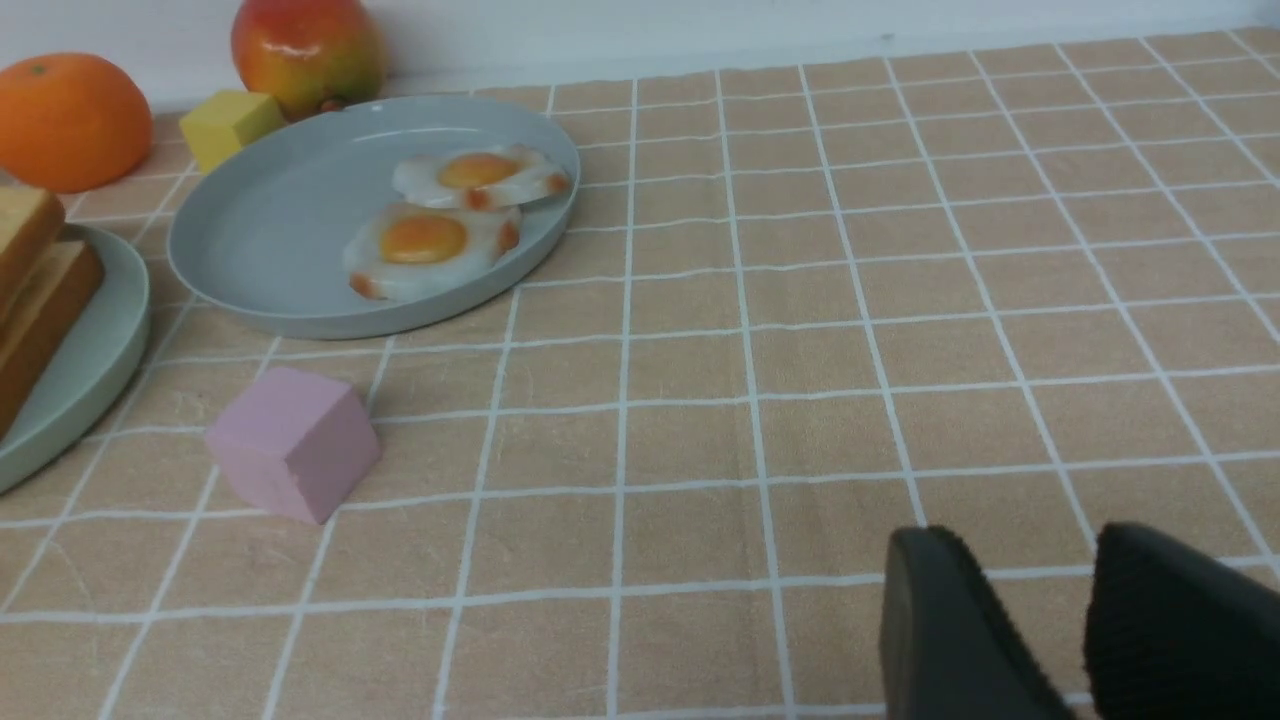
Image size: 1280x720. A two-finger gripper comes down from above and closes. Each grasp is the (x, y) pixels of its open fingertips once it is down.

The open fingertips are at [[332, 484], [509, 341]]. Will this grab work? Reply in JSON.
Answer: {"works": false, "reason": "finger_hits_object"}

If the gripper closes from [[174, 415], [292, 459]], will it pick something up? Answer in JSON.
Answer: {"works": false, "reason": "finger_hits_object"}

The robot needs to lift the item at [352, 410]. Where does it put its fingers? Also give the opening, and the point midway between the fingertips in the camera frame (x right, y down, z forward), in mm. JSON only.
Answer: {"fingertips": [[215, 471], [398, 451]], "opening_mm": 62, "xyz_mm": [-121, 29, 312]}

